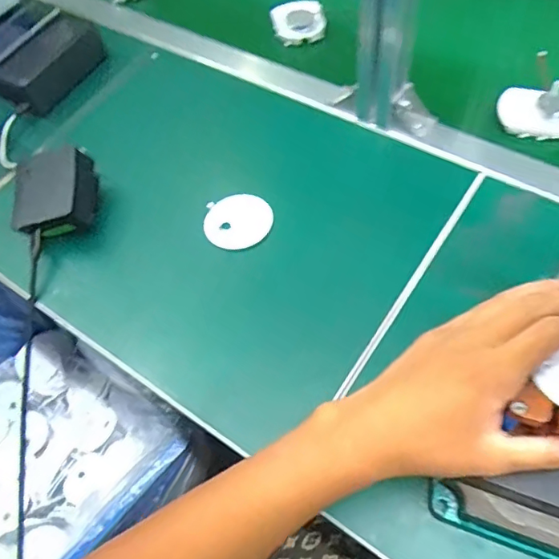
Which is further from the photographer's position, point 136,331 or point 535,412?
point 136,331

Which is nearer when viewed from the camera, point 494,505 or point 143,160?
point 494,505

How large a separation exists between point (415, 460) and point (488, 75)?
2.726 ft

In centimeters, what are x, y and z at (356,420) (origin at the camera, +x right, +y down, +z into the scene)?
(4.7, 8.5, 31.9)

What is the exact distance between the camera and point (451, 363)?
1.014 feet

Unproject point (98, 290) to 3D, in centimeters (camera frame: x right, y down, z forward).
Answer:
(-18.9, 1.1, 55.1)

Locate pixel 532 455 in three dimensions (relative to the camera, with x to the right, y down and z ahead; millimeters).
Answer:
(143, 99, 295)

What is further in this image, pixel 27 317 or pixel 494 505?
pixel 27 317

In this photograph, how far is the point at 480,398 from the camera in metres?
0.291

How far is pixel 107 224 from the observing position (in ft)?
1.738

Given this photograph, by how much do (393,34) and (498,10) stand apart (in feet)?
1.776

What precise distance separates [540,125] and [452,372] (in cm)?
33.1

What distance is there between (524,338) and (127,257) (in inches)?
16.31

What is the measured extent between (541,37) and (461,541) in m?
0.851

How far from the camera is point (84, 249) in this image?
515 millimetres

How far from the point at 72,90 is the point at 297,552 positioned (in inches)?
21.04

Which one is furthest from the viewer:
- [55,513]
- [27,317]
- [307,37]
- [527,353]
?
[27,317]

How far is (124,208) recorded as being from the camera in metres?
0.549

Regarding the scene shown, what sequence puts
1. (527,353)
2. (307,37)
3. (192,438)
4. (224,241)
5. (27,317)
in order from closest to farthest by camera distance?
(527,353), (224,241), (192,438), (307,37), (27,317)

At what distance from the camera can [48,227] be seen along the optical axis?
48.1cm

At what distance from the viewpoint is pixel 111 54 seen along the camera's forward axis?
2.017 ft

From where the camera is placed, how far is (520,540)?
0.338 m

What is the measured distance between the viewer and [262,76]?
83.3cm
